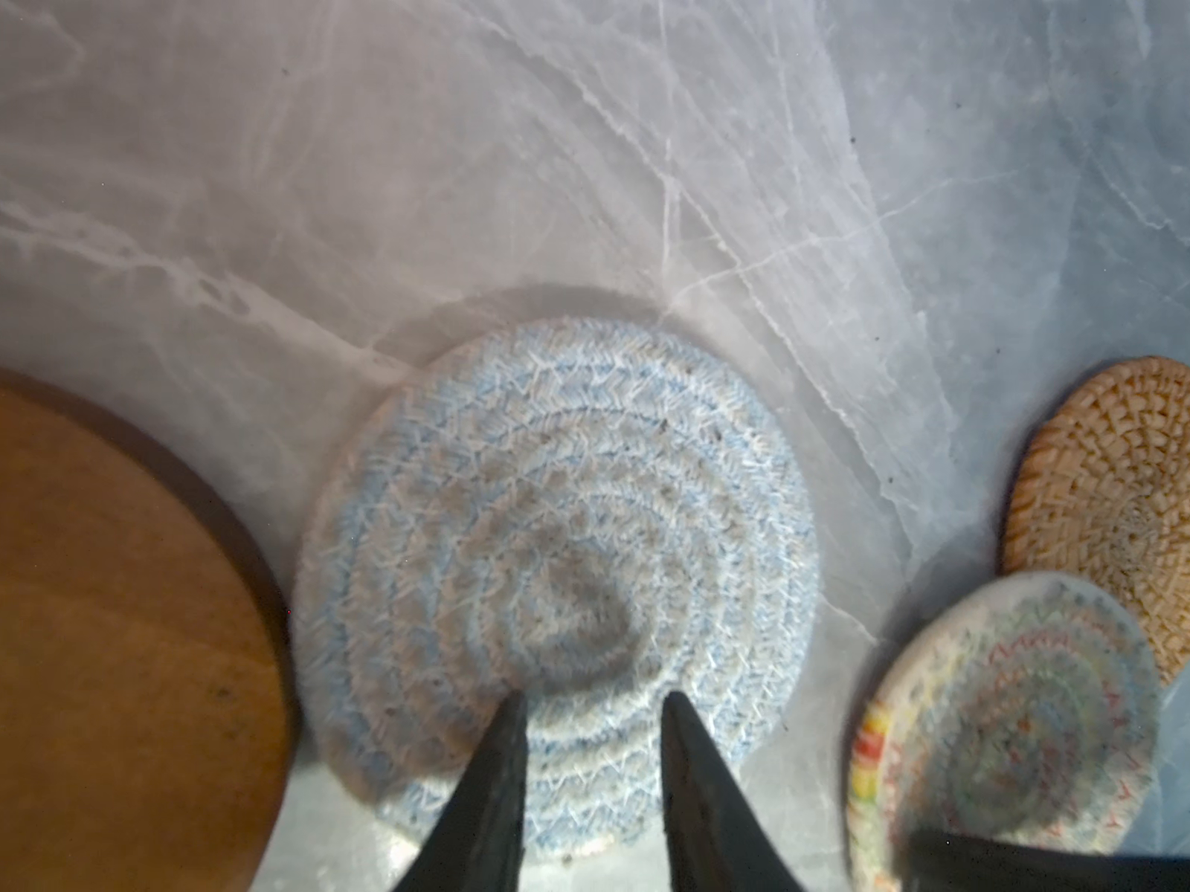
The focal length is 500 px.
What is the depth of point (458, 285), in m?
0.09
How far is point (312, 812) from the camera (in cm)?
9.4
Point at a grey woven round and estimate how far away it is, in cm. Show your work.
Location: (561, 540)
Opposite edges: (306, 538), (809, 635)
Size in pixels = sqrt((809 - 306)**2 + (635 - 538)**2) = 512 px
True size ~ 10.7 cm
Depth = focal length * true size / size in pixels = 500 * 10.7 / 512 = 10.4 cm
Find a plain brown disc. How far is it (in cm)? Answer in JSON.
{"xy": [95, 716], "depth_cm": 7.2}
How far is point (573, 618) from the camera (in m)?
0.10
